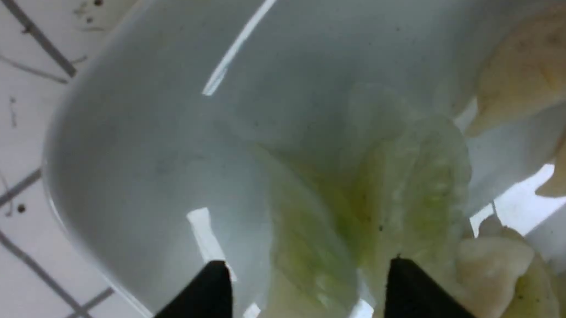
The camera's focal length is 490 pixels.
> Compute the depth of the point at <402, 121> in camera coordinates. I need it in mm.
Its depth is about 131 millimeters.
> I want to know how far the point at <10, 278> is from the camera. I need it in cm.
I'd say 14.4 centimeters.
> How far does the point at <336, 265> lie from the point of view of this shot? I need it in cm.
Depth: 11.9 centimeters.
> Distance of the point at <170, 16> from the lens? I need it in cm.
Estimated at 11.2 centimeters.
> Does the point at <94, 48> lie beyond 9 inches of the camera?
no
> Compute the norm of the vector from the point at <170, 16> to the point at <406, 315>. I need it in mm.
About 82 millimeters apart.
